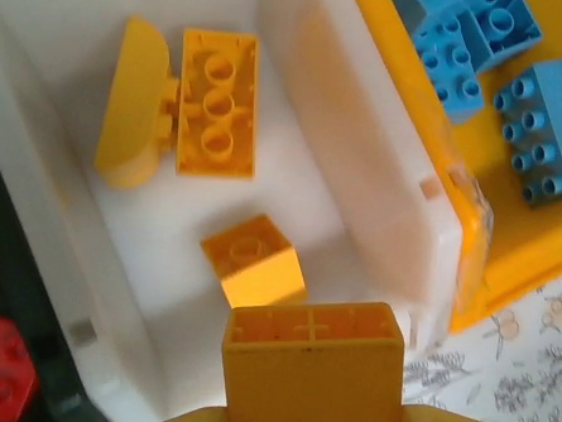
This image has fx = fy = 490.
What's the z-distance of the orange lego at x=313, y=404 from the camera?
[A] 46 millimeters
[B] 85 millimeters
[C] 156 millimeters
B
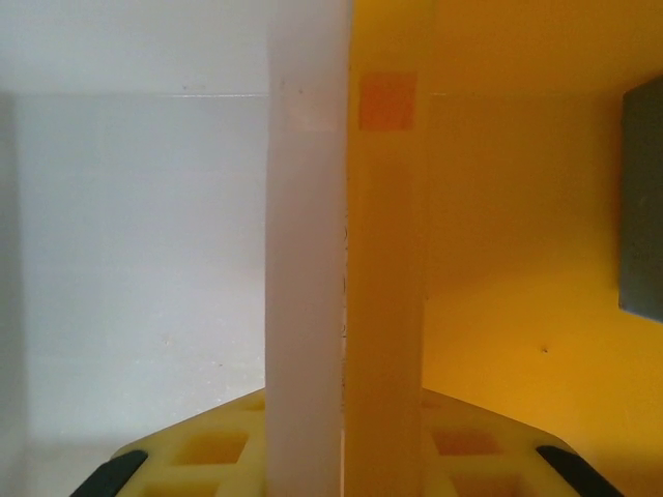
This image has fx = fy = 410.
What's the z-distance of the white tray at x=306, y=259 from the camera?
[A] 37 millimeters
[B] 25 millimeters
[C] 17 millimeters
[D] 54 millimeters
D
